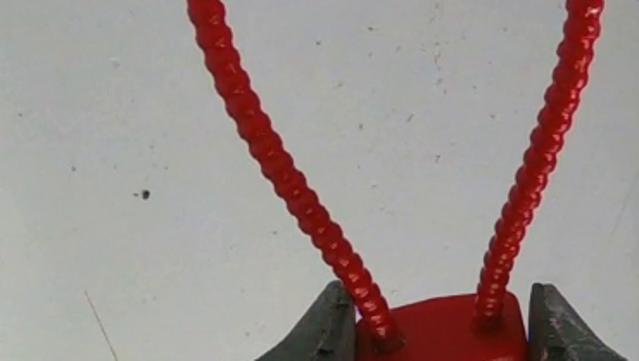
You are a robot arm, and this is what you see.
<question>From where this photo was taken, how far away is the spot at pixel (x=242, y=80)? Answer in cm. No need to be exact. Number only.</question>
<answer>12</answer>
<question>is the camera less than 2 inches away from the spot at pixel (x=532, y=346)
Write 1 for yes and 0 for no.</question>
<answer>0</answer>
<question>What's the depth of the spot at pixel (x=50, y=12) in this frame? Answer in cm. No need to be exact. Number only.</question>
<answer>27</answer>
